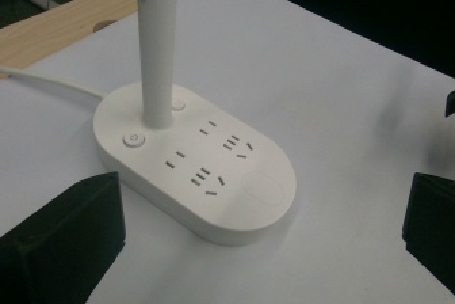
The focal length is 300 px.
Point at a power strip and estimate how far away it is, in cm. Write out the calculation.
Location: (206, 167)
Edges: (107, 98), (279, 219)
Span in pixels = sqrt((279 - 107)**2 + (219 - 98)**2) = 210 px
True span ~ 17.3 cm
Depth = focal length * true span / span in pixels = 300 * 17.3 / 210 = 24.7 cm
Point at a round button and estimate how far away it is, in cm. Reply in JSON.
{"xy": [134, 139], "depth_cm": 22.8}
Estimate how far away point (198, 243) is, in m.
0.224
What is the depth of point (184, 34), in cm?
37.4
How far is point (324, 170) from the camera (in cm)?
29.2
